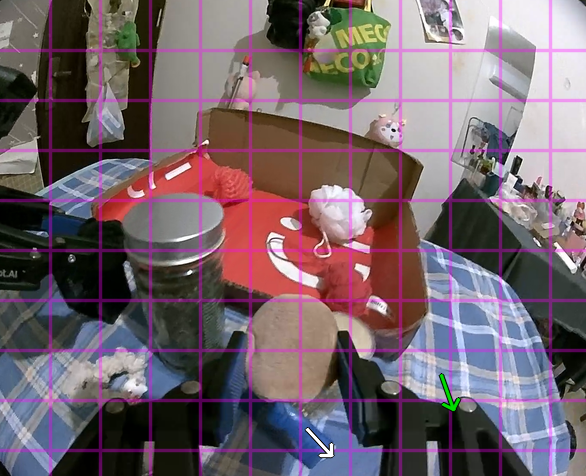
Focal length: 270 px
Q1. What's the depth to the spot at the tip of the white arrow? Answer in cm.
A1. 13.8 cm.

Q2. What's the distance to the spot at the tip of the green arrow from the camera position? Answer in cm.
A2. 5.8 cm.

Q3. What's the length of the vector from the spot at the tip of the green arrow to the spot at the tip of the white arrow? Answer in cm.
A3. 13.1 cm.

